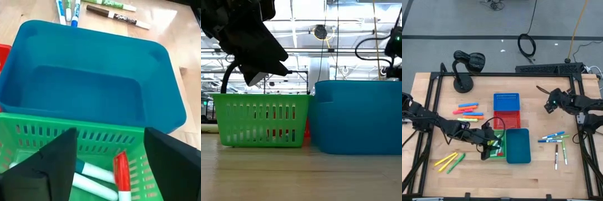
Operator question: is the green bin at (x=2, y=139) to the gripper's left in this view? yes
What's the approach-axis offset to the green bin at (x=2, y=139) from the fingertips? around 4 cm
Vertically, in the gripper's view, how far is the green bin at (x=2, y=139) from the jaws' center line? down 3 cm
